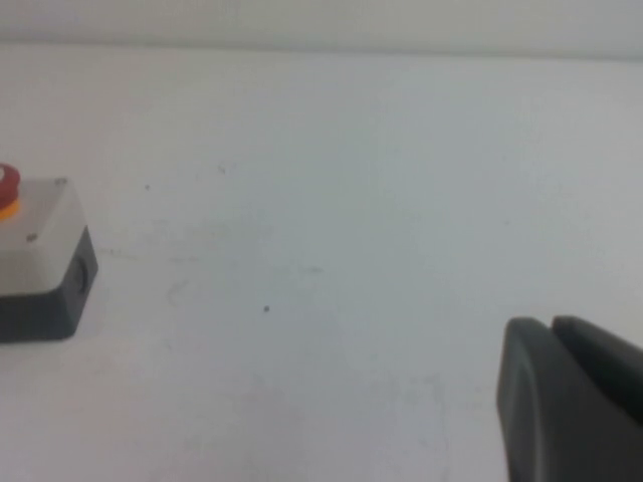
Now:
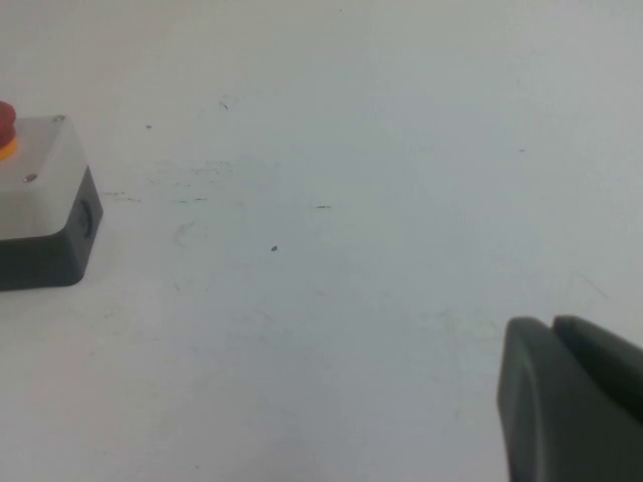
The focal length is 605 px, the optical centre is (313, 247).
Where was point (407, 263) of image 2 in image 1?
[394, 327]
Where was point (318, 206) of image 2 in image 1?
[309, 268]
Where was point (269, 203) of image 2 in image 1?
[261, 264]
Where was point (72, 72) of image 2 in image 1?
[73, 132]
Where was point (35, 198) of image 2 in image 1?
[34, 256]
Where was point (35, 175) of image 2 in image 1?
[36, 235]
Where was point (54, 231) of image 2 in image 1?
[50, 287]
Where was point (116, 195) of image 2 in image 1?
[111, 252]
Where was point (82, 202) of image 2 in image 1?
[79, 260]
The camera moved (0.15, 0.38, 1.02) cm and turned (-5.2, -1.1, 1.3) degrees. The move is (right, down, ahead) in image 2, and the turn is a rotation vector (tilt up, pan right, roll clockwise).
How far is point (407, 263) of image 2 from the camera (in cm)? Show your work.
Same point in image 1: (394, 327)
Lens distortion: small
Corrected for the turn = (394, 327) rotated by (5.2, 1.1, -1.3) degrees = (406, 270)
Shift in y = 270 - 263 = 7 px, too small to triangulate
Estimated depth ≈ 32.2 cm
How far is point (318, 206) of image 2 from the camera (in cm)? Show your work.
Same point in image 1: (309, 268)
Lens distortion: small
Corrected for the turn = (309, 268) rotated by (5.2, 1.1, -1.3) degrees = (320, 213)
Shift in y = 213 - 206 = 7 px, too small to triangulate
Estimated depth ≈ 36.4 cm
